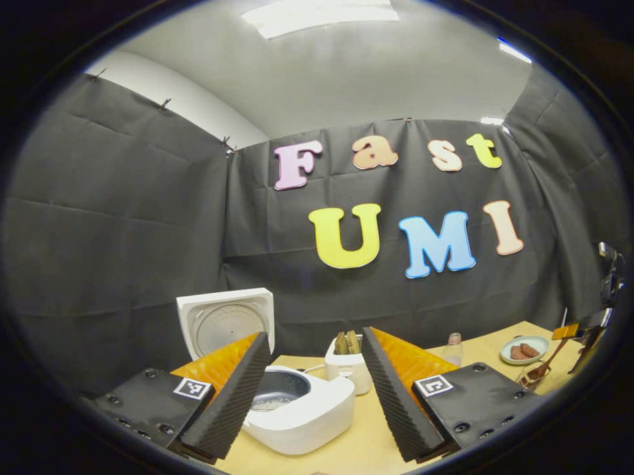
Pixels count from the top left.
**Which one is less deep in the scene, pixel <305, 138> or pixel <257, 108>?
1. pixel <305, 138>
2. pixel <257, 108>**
1.

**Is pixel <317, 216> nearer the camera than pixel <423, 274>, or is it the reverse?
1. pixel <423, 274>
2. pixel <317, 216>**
1.

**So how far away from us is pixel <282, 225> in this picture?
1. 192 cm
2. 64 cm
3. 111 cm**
3.

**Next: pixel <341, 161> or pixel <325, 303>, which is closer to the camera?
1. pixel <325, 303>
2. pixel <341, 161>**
1.

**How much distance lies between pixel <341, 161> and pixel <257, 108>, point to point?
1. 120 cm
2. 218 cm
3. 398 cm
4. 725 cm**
2.

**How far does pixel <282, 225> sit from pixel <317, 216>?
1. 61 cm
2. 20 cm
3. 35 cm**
2.

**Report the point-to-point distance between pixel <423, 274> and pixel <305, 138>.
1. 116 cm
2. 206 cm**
1.

